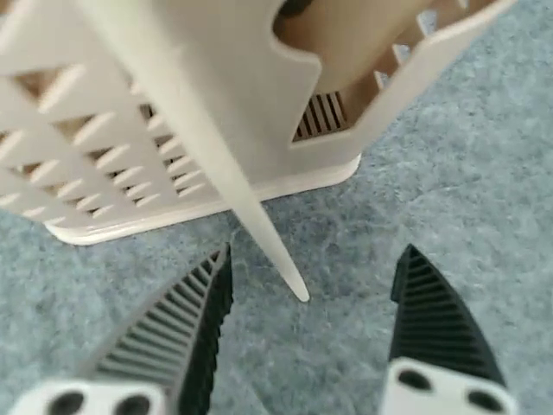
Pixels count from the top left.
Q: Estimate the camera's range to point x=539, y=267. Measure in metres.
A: 0.165 metres
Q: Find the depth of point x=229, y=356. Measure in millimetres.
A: 151 millimetres
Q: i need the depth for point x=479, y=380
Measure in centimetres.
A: 7.4 centimetres
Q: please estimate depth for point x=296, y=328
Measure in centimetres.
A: 15.5 centimetres
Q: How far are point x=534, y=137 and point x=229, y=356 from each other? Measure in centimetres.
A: 16.4 centimetres
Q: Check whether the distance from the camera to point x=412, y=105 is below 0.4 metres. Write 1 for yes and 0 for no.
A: 1
